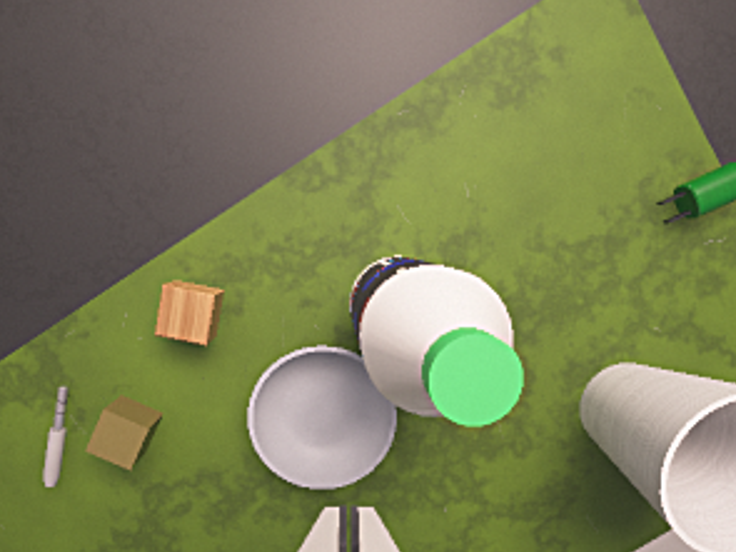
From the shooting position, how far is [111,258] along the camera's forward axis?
345mm

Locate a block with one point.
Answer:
[188,313]

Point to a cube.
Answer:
[123, 433]

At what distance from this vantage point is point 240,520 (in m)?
0.362

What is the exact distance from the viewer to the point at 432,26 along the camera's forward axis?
35.2 centimetres

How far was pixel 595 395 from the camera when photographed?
357mm

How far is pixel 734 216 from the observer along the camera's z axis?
37.5cm

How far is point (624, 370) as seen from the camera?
355 mm

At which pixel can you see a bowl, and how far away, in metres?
(320, 418), 0.357 metres

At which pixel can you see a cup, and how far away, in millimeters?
(722,463), 324 millimeters

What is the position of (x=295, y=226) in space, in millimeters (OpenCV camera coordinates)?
(-49, -30, 352)

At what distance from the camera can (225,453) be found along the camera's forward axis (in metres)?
0.358

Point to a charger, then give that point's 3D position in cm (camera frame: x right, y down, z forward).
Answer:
[712,191], at (21.1, -5.0, 34.8)

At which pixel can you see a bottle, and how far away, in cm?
(455, 360), 16.7 cm

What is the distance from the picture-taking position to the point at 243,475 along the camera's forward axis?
0.360 metres
